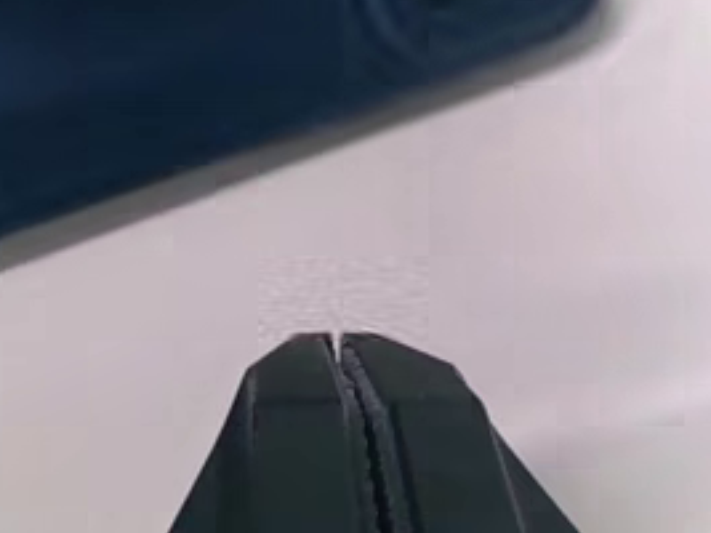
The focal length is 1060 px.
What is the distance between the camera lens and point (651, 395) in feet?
0.552

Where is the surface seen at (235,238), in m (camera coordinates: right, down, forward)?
(-0.019, -0.004, 0.166)

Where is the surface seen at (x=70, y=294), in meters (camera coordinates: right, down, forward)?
(-0.044, 0.004, 0.158)

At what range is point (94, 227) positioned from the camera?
0.533ft

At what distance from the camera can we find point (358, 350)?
0.088 m

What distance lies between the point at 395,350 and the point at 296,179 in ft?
0.286

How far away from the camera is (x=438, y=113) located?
0.181 meters

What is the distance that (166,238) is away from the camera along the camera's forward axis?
16.4 centimetres

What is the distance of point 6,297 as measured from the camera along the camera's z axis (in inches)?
6.15

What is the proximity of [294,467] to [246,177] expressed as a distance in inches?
4.12

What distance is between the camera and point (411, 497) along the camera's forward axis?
69mm

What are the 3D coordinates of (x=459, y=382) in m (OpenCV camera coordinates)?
(0.008, 0.009, 0.082)

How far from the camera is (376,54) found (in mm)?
165

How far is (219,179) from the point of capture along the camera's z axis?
169mm
